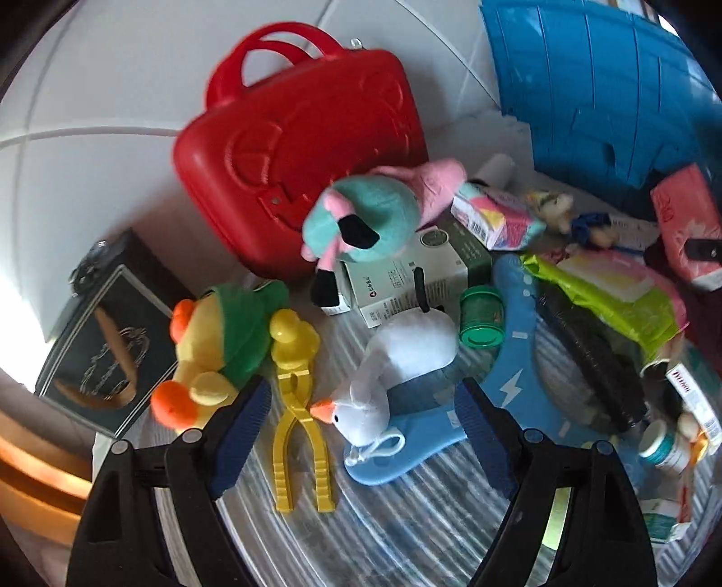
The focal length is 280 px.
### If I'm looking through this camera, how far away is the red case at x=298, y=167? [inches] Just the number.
9.5

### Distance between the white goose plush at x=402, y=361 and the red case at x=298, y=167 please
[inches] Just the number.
8.0

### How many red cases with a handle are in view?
One

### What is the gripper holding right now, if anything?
Nothing, it's empty

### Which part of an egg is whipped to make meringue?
The white

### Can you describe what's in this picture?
A black two-fingered gripper is open in front of a cluttered surface with plush toys, a red case, a yellow duck-shaped tool, boxes, a green container and a blue basket by a white wall.

